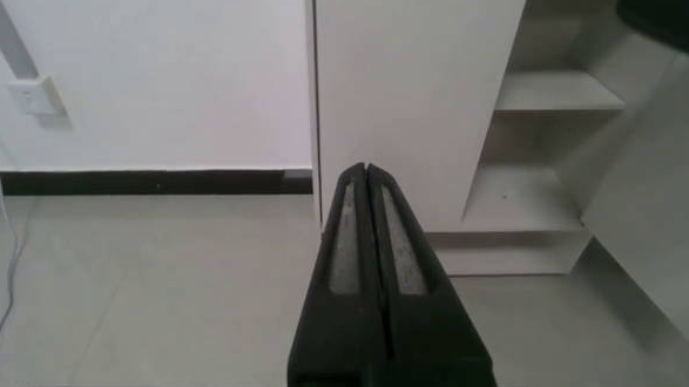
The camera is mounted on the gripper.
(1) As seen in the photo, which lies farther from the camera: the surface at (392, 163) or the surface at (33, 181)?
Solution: The surface at (33, 181)
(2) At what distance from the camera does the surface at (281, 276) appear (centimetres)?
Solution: 66.6 centimeters
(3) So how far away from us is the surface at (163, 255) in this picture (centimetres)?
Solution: 68.6 centimeters
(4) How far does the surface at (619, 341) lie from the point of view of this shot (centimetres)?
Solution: 61.6 centimeters
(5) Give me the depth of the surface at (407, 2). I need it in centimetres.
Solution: 38.9 centimeters
